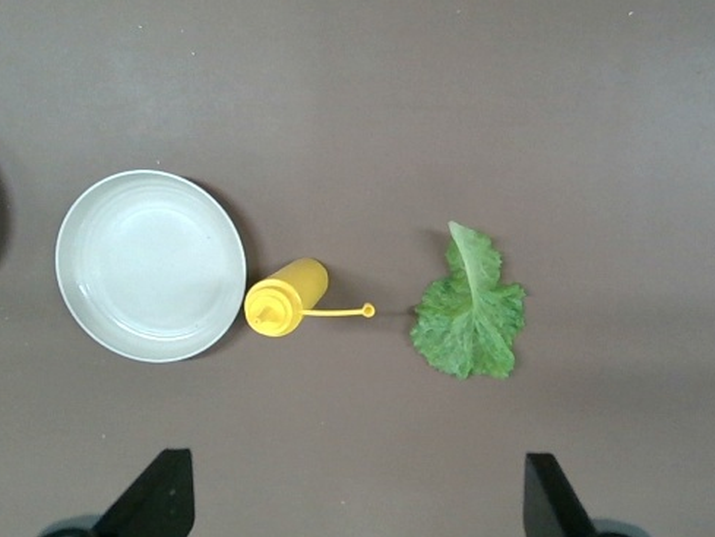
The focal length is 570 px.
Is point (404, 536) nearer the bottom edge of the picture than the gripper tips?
yep
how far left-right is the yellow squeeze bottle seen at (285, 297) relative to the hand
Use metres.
left 0.077 m
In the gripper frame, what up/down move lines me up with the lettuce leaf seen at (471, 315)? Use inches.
down 1.7 in
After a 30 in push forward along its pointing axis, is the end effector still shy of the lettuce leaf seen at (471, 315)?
nope
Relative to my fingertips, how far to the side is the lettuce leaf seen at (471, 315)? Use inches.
right 3.4 in
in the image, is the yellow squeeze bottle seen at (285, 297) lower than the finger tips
nope
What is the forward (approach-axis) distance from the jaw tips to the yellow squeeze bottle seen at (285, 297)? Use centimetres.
about 28.4 cm
